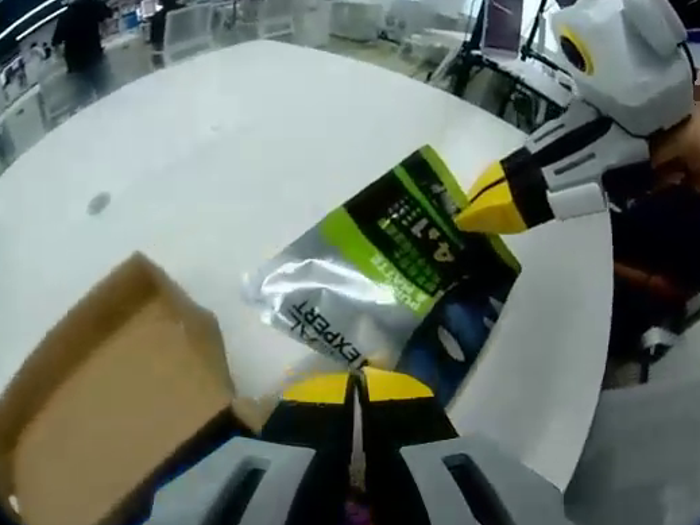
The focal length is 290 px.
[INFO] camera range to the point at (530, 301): 10in
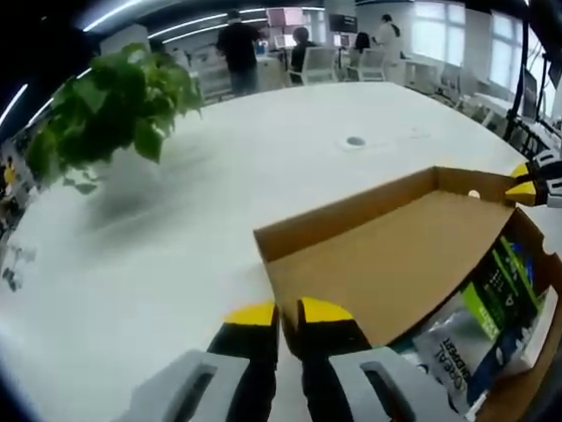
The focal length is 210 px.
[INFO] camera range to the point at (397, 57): 97in
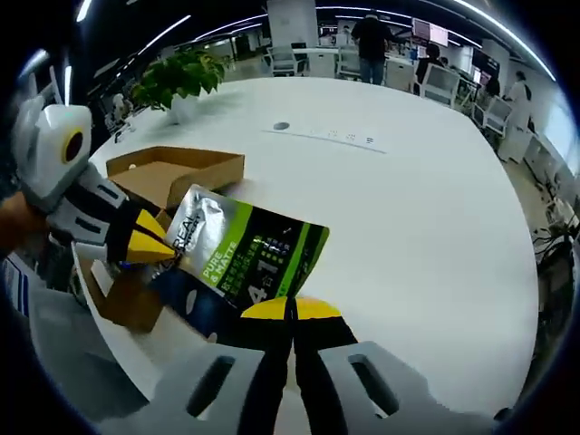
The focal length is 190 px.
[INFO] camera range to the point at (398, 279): 8in
